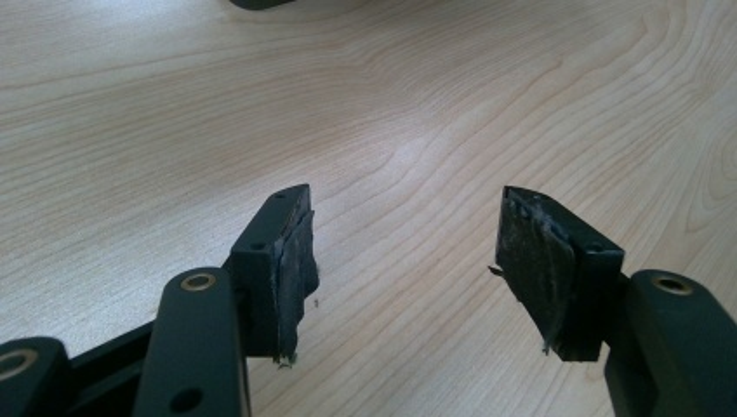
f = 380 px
what depth is the point at (40, 317) at
Report lengths in inches. A rough figure will do.
4 in
Work out how far the point at (407, 391) is from the camera's viewpoint. Report lengths in inches. A rough figure will do.
5 in
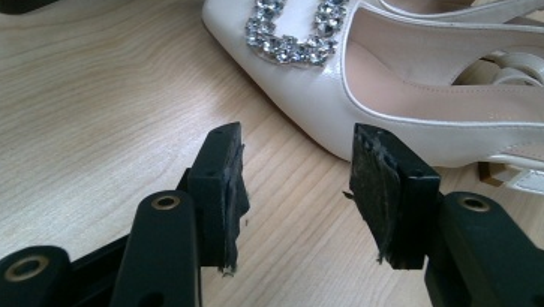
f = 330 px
what depth is the point at (286, 80) at
Report lengths in inches. A rough figure will do.
6 in
Work out how far the point at (421, 298) is from the camera's viewpoint. Report lengths in inches. A rough figure will do.
7 in
